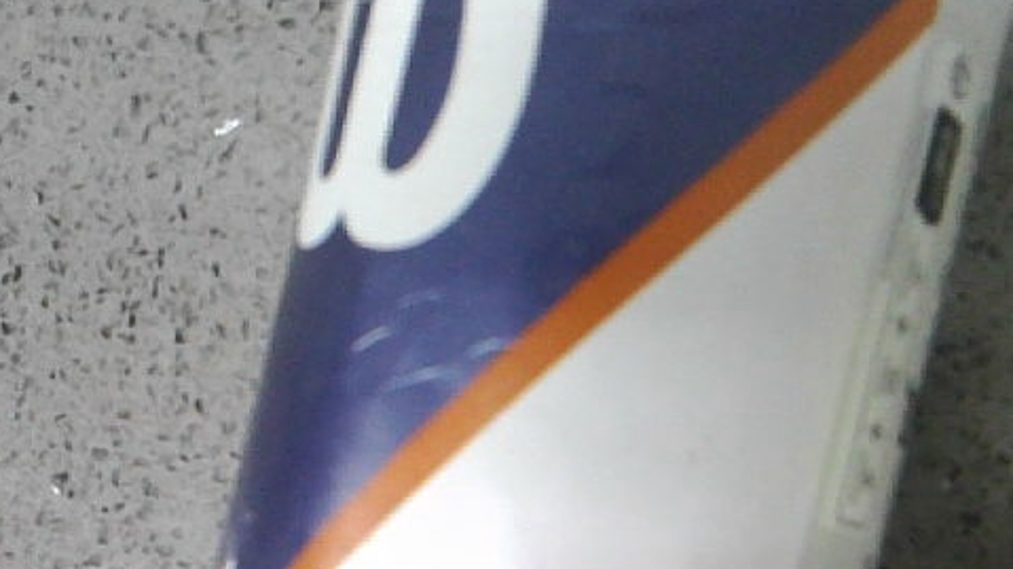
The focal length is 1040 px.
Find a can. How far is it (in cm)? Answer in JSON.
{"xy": [629, 221], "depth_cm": 8.7}
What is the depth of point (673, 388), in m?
0.087
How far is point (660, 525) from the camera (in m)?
0.087
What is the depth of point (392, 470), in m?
0.090
